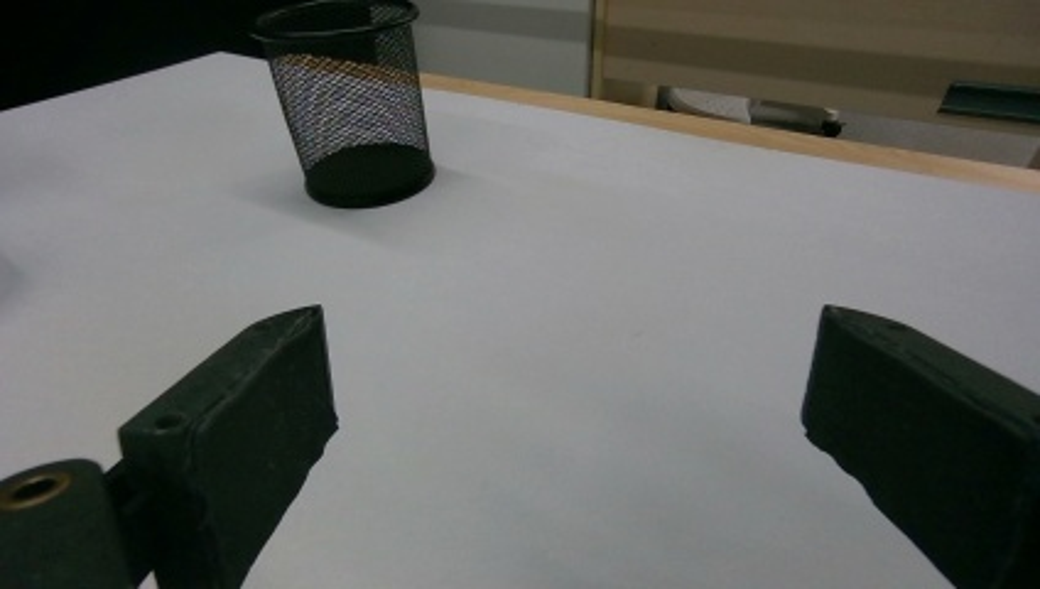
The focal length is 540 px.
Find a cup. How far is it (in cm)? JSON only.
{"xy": [337, 42], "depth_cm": 26.1}
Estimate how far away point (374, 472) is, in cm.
17.6
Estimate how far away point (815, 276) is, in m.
0.252
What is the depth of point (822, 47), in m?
1.187
